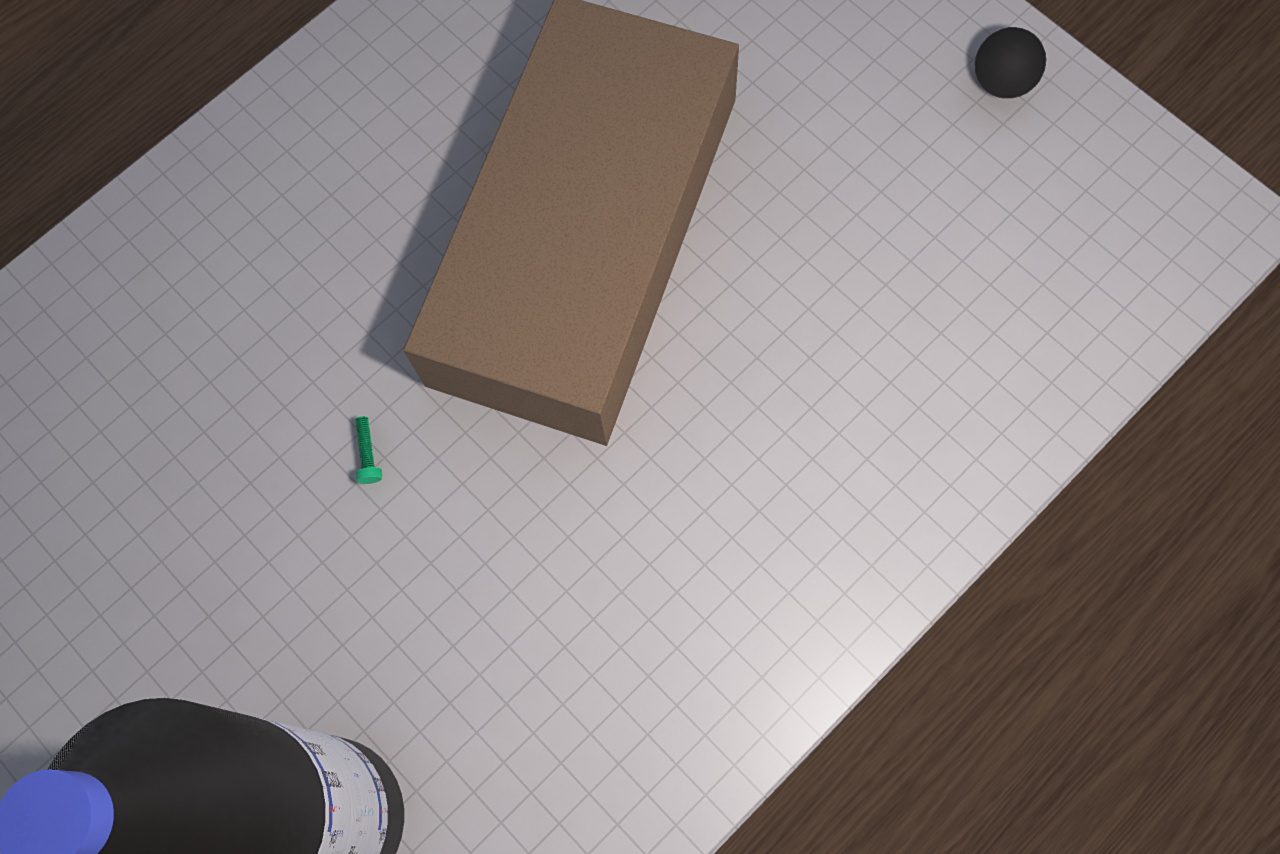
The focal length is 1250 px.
Q1. What's the depth of the point at x=358, y=827 in this frame?
A1. 58.4 centimetres.

Q2. When you look at this photo, can you tell me which of the two, the point at x=1248, y=746 or the box at x=576, y=219, is positioned farther away from the camera that took it?
A2. The point at x=1248, y=746.

Q3. Does the point at x=165, y=809 appear closer to the camera than the ball at x=1010, y=62 in this picture? (yes/no)
A3. Yes.

Q4. Depth reading at the point at x=520, y=155?
A4. 72.6 centimetres.

Q5. Checking: how far is the point at x=1046, y=0 from my camera right now?
A5. 169.3 centimetres.

Q6. how far away is the bolt at x=366, y=454 from the camera in this shot
A6. 73.0 centimetres.

Q7. please estimate depth for the point at x=1193, y=681
A7. 141.9 centimetres.

Q8. At what distance from the camera does the point at x=634, y=339 appear?
A8. 71.1 centimetres.

